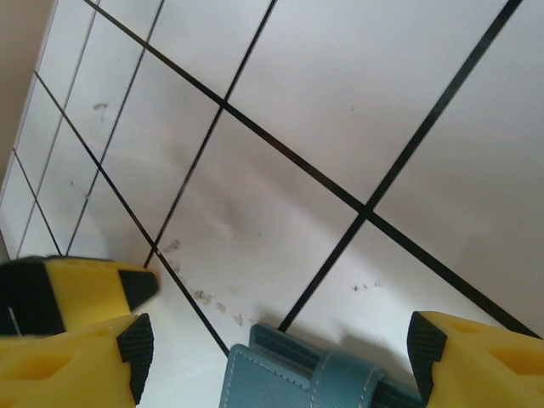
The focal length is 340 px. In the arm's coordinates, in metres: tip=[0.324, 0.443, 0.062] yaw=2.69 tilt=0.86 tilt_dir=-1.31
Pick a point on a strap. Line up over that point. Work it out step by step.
Strap: at (344, 382)
Going straight down, the gripper lands at: (351, 309)
Offset right in the picture ≈ 0.001 m
Offset up in the picture ≈ -0.023 m
Picture right, in the arm's axes = (cos(yaw), sin(yaw)) = (cos(2.69), sin(2.69)) = (-0.900, 0.436)
Picture up, in the arm's axes = (-sin(yaw), cos(yaw)) = (-0.436, -0.900)
Move = offset right × picture right + offset up × picture up = 0.001 × (-0.900, 0.436) + (-0.023) × (-0.436, -0.900) = (0.009, 0.021) m
Target = tip + move = (0.324, 0.443) + (0.009, 0.021) = (0.333, 0.464) m
Length of the move = √(0.009² + 0.021²) = 0.023 m
Lined up before moving (within 0.02 m)? 0.023 ≥ 0.02, so no
